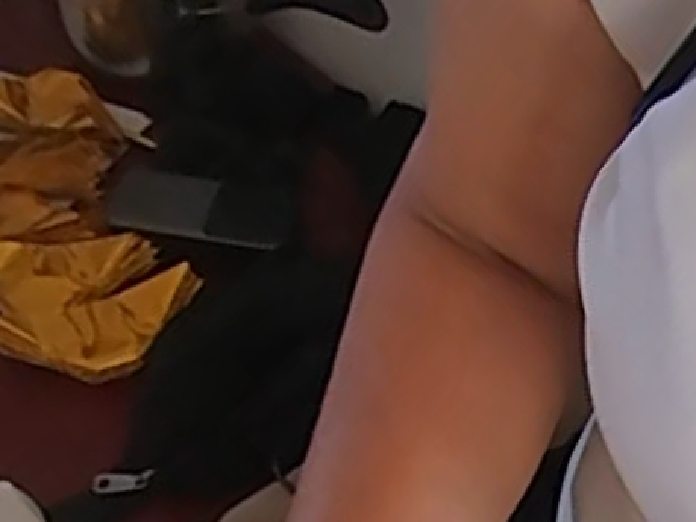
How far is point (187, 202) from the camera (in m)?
0.811
